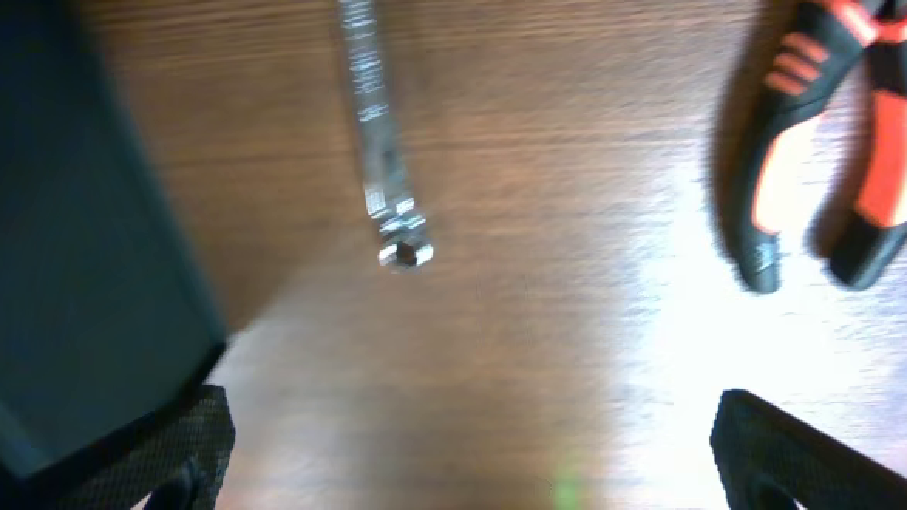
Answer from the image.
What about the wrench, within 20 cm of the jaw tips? Yes.
